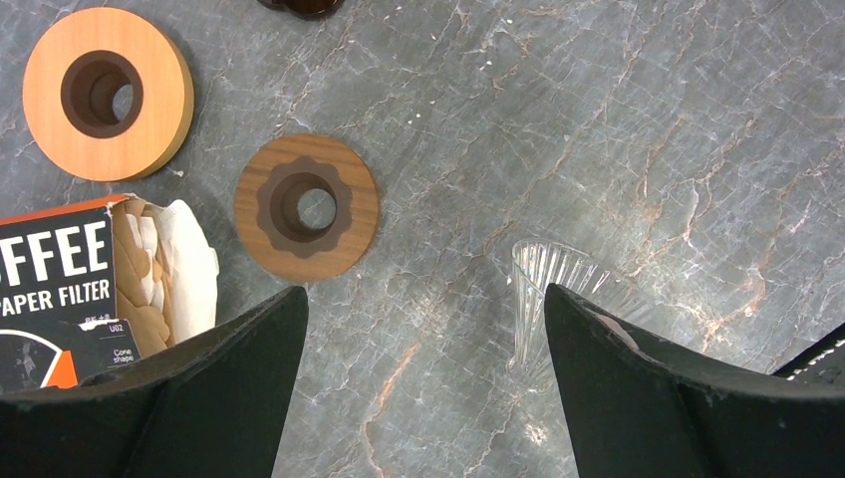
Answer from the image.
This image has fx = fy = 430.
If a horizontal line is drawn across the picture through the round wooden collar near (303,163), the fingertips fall below it.
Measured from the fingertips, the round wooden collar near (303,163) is 17.3 centimetres away.
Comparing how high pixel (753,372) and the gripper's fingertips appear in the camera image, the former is lower.
